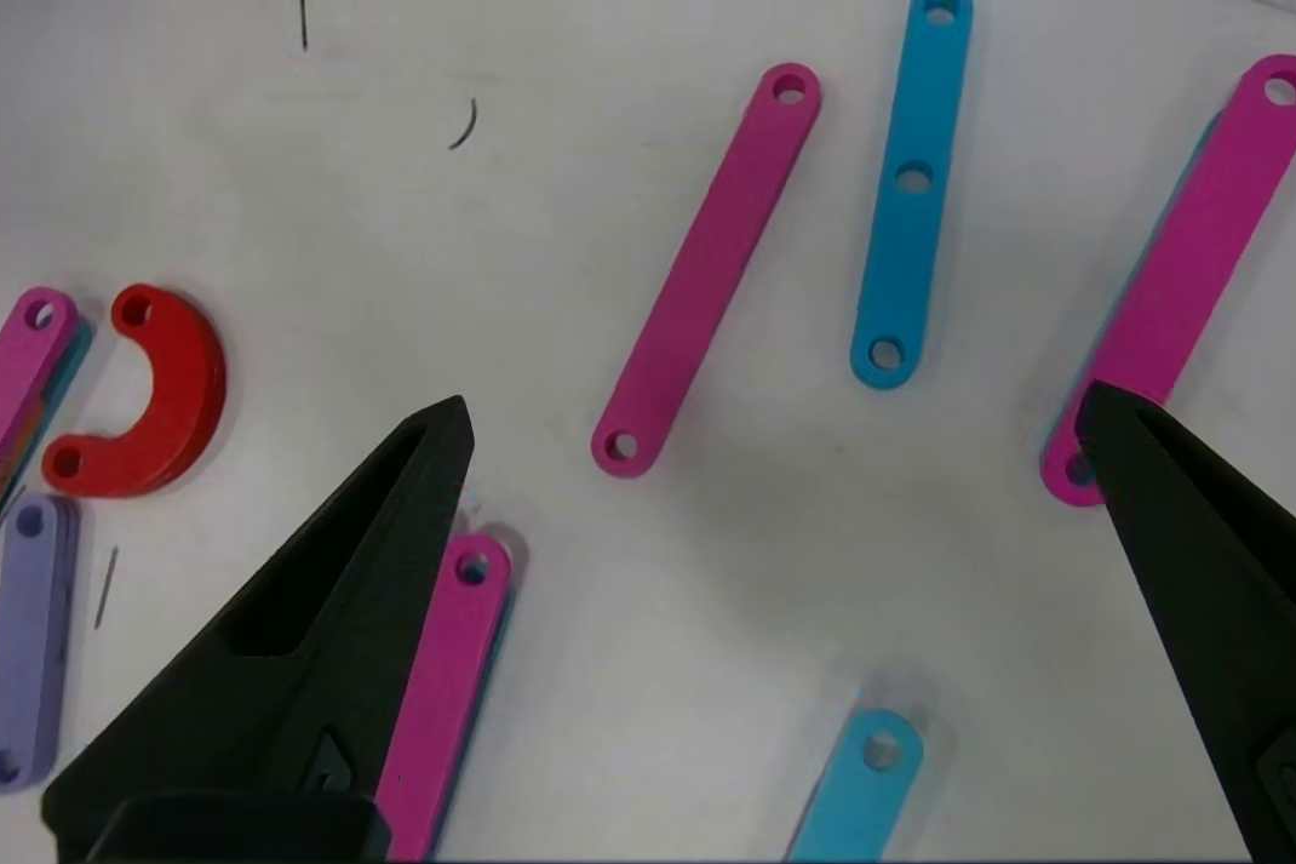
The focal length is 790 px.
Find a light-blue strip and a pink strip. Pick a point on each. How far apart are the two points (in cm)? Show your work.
Light-blue strip: at (912, 195), depth ≈ 21.5 cm
Pink strip: at (710, 267), depth ≈ 22.0 cm
Gap in the image plane ≈ 5.8 cm
Depth gap = 22.0 - 21.5 = 0.5 cm
Distance = √(gap in the image plane² + depth gap²) = √(5.8² + 0.5²) = 5.8 cm
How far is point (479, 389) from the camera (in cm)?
23.0
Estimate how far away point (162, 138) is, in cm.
25.3
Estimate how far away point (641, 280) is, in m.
0.229
